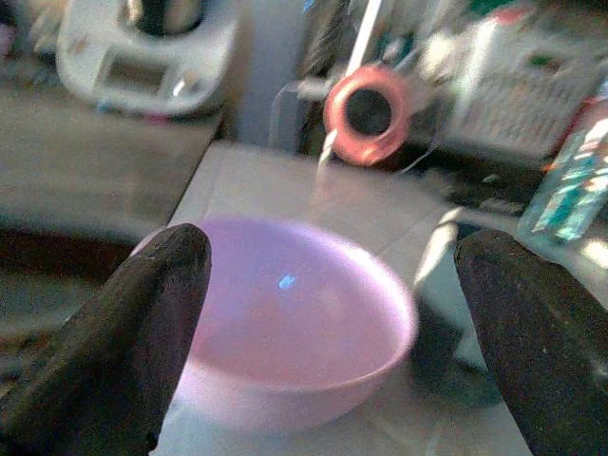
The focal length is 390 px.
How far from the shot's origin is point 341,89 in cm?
60.5

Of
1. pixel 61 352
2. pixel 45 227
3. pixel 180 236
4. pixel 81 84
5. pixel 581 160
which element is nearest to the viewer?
pixel 61 352

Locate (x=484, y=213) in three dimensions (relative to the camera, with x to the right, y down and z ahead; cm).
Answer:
(26.7, -1.5, 56.4)

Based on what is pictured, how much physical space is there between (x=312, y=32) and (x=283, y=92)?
0.381ft

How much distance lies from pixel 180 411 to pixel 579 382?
17.6 centimetres

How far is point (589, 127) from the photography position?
474mm

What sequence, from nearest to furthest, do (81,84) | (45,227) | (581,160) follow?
(45,227)
(581,160)
(81,84)

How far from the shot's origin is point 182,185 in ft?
1.53

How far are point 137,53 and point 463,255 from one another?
0.68 metres

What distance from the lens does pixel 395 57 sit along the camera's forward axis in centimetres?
65.4

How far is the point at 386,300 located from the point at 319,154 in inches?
20.02

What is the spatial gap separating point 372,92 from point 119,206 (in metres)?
0.41

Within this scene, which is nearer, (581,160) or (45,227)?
(45,227)

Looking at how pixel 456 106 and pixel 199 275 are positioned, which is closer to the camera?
pixel 199 275

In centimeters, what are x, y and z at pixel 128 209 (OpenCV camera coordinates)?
(-17.8, -1.4, 38.6)

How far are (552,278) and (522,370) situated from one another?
0.062 ft

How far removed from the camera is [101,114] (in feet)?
2.23

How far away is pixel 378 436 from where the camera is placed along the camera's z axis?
198 mm

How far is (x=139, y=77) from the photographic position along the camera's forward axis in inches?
24.72

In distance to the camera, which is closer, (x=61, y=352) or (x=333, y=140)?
(x=61, y=352)

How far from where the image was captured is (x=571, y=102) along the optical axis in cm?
59.3

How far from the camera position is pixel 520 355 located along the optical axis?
7.5 cm

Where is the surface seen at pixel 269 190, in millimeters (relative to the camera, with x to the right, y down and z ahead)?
(-48, -45, 517)
